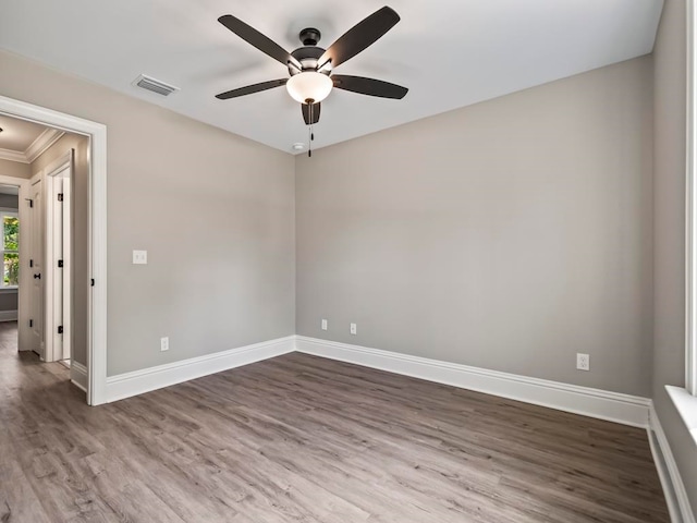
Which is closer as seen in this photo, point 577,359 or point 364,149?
point 577,359

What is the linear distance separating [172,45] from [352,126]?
1.78 metres

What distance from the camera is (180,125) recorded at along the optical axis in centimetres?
330

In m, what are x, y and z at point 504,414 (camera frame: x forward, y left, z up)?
(2.56, -1.15, -1.13)

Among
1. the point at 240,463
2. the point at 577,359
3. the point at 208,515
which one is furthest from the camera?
the point at 577,359

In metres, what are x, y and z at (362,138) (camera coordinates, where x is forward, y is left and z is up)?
(3.85, -0.15, 1.36)

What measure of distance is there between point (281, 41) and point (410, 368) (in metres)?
2.96

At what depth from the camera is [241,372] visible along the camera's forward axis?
3.58m

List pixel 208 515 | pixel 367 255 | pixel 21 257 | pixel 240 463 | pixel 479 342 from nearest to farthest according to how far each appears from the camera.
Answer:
pixel 208 515, pixel 240 463, pixel 479 342, pixel 367 255, pixel 21 257

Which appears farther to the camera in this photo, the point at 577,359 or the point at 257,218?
the point at 257,218

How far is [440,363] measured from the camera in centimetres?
326

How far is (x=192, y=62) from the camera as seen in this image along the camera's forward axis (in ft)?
8.03

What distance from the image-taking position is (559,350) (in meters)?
2.65

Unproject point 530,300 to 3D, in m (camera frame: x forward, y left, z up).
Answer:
(2.78, -1.46, -0.31)

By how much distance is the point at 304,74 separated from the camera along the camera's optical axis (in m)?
2.04

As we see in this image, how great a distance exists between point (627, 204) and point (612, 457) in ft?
5.34

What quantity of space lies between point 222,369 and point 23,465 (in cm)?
177

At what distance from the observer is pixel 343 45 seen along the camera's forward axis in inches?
73.0

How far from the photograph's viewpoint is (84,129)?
2678 mm

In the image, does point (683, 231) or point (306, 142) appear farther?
point (306, 142)

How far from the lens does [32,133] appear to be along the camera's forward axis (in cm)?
373

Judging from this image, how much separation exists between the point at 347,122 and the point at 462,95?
111cm

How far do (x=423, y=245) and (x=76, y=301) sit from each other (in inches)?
129
